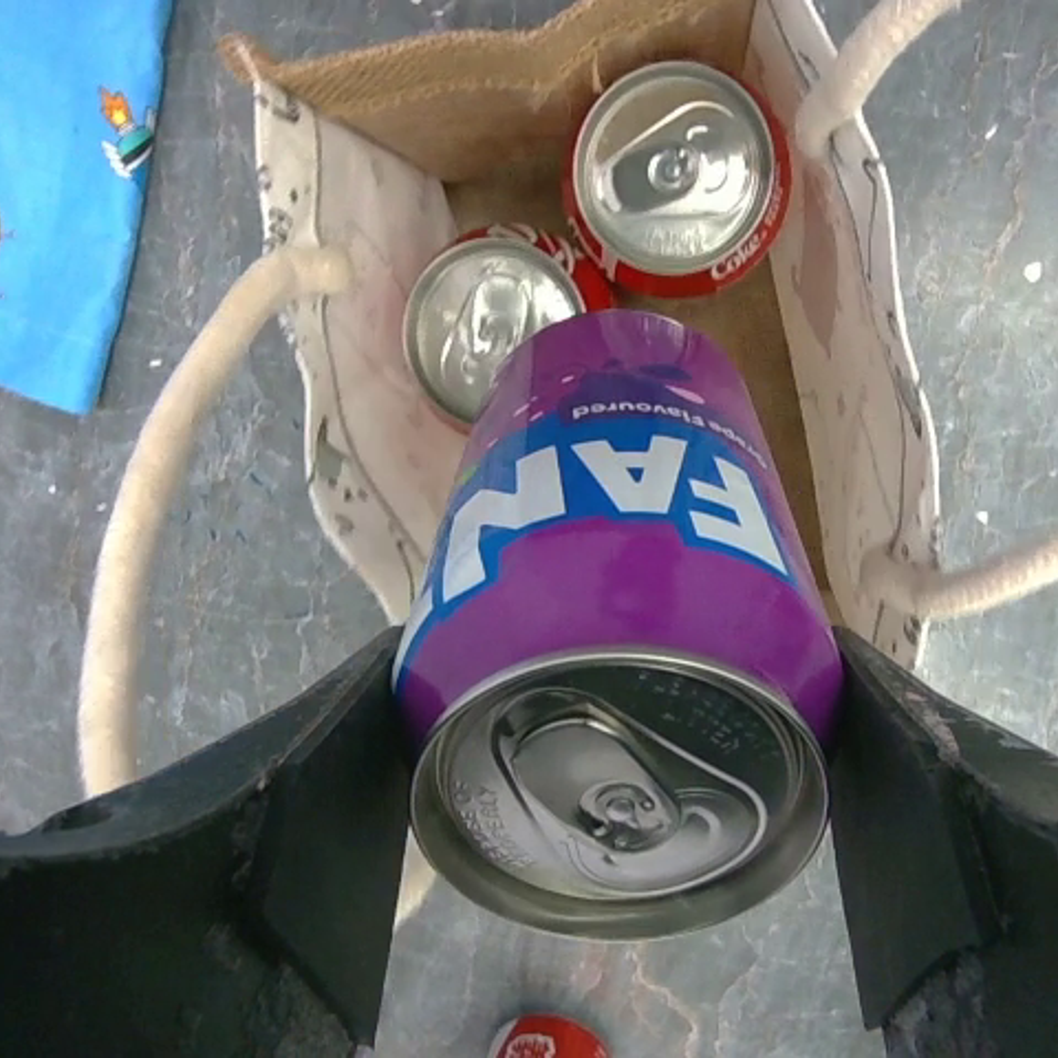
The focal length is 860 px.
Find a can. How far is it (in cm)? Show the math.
Pixel: (677, 181)
Opposite edges: (677, 62), (677, 296)
Size in pixels = 296 − 62 = 234 px
Real size ≈ 5.9 cm
Distance = focal length × real size ÷ size in pixels = 860 × 5.9 ÷ 234 = 21.7 cm
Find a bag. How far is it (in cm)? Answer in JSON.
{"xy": [397, 144], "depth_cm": 25.4}
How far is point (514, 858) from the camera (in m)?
0.118
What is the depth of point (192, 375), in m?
0.177
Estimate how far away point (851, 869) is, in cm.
12.0
